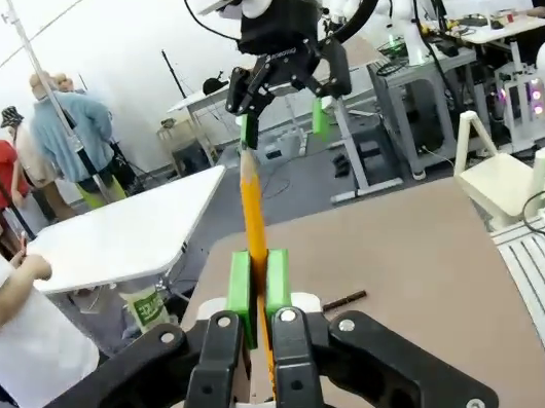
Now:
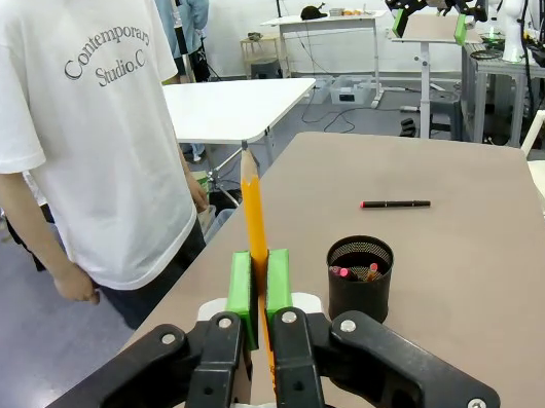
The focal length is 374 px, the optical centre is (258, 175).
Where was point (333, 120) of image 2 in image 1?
[267, 183]
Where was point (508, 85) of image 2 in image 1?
[424, 85]
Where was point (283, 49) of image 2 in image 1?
[198, 127]
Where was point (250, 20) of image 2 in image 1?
[159, 107]
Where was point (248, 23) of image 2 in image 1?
[158, 111]
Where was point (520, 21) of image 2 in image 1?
[415, 20]
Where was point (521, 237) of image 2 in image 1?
[480, 295]
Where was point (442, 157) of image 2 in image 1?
[369, 223]
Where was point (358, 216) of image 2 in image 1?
hidden
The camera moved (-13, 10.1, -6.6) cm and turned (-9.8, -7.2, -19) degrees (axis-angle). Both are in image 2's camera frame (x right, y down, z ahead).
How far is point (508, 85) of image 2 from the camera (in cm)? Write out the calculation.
Match in image 1: (424, 85)
Lens distortion: too large to triangulate
Depth ~ 244.2 cm
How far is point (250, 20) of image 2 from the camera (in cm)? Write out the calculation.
Match in image 1: (159, 107)
Lens distortion: too large to triangulate
Depth ~ 439.8 cm
